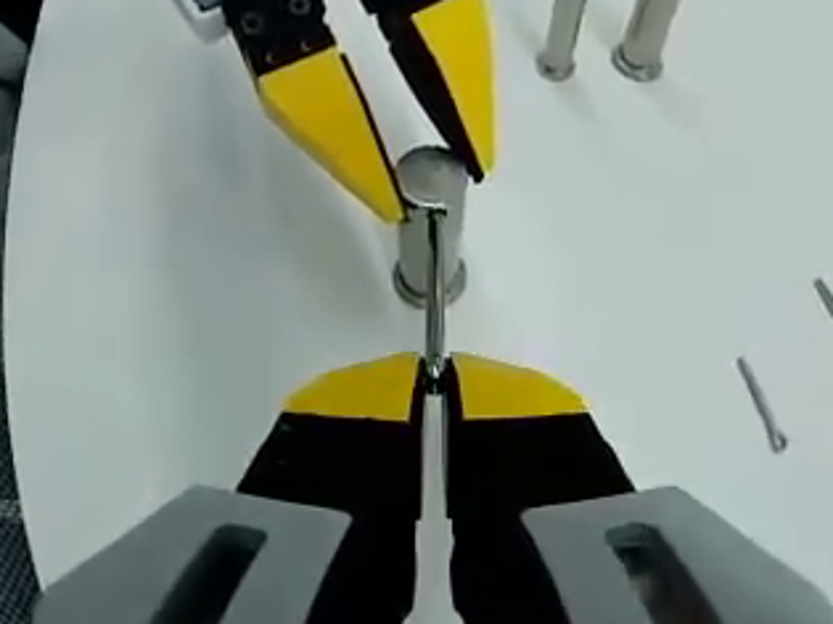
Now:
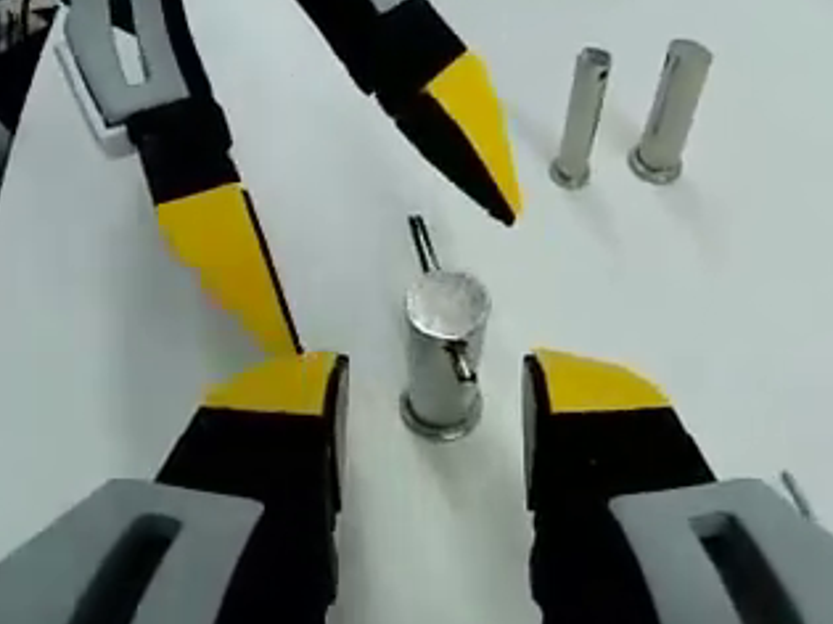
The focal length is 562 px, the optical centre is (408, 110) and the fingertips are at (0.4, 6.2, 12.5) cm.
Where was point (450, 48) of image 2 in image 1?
out of view
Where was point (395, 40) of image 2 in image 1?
out of view
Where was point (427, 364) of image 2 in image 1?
[413, 235]
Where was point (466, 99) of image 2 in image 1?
[454, 35]
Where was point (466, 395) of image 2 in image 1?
[450, 266]
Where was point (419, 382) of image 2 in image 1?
[407, 253]
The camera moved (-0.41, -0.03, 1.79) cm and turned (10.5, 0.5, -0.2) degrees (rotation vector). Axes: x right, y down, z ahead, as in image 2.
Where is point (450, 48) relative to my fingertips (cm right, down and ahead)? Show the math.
In image 1: out of view, so can't triangulate
Depth ~ 16.0 cm
Right of the camera = (x - centre x) * depth / focal length = (450 - 408) * 16.0 / 562 = 1.2 cm
Down from the camera = (y - centre y) * depth / focal length = (48 - 110) * 16.0 / 562 = -1.8 cm
Offset = (right, down, depth) - fingertips = (1.2, -1.8, 16.0) - (0.4, 6.2, 12.5) = (0.8, -8.0, 3.5) cm
Is that point where the fingertips would close? no
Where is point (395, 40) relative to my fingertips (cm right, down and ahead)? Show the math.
In image 1: out of view, so can't triangulate
Depth ~ 15.3 cm
Right of the camera = (x - centre x) * depth / focal length = (395 - 408) * 15.3 / 562 = -0.4 cm
Down from the camera = (y - centre y) * depth / focal length = (40 - 110) * 15.3 / 562 = -1.9 cm
Offset = (right, down, depth) - fingertips = (-0.4, -1.9, 15.3) - (0.4, 6.2, 12.5) = (-0.8, -8.1, 2.8) cm
Is that point where the fingertips would close? no
